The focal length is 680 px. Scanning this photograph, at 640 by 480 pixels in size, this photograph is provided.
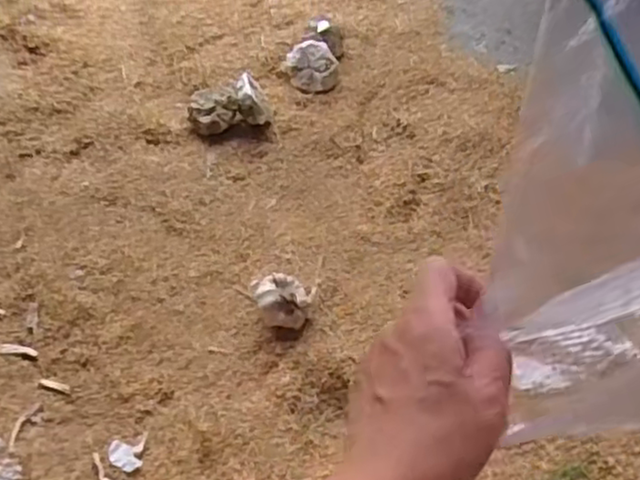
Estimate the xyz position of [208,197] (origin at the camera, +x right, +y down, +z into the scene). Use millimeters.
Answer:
(-147, -56, 895)

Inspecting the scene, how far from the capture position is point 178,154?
92.3cm

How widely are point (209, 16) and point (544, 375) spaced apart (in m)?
0.91

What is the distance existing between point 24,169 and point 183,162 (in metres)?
0.21

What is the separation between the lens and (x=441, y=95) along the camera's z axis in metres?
1.01

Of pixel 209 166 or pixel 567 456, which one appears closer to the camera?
pixel 567 456

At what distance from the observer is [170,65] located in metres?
1.02

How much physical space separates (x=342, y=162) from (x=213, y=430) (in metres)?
0.40

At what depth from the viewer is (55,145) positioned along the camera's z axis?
93.3 cm

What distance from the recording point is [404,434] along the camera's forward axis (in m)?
0.29

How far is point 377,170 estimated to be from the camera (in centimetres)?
92.1

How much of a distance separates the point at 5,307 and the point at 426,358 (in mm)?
639

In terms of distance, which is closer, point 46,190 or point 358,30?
point 46,190

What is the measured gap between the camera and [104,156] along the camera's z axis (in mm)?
924

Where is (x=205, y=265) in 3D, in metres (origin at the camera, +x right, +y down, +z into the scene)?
(-0.141, 0.032, 0.838)

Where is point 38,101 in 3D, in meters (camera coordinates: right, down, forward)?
(-0.400, -0.197, 0.966)

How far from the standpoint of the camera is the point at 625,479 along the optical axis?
27.11 inches

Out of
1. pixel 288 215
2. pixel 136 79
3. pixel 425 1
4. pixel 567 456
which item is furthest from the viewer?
pixel 425 1

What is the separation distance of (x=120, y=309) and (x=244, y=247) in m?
0.17

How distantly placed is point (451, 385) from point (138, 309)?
567 millimetres

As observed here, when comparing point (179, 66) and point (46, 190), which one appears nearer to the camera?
point (46, 190)

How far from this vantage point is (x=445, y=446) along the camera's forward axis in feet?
0.95

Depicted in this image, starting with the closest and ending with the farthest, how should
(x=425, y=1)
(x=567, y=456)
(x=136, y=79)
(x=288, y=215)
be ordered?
(x=567, y=456) < (x=288, y=215) < (x=136, y=79) < (x=425, y=1)
